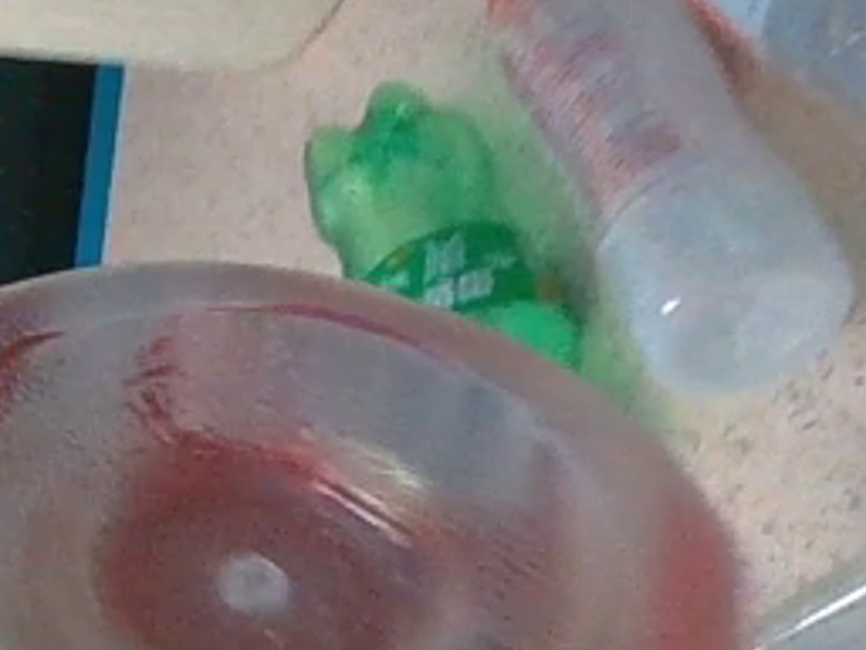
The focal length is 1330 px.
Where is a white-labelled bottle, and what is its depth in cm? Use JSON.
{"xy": [718, 262], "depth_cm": 28.9}
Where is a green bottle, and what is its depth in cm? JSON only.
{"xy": [404, 184], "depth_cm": 41.1}
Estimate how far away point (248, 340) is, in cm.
9.9
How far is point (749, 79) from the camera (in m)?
0.36
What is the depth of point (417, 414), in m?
0.10
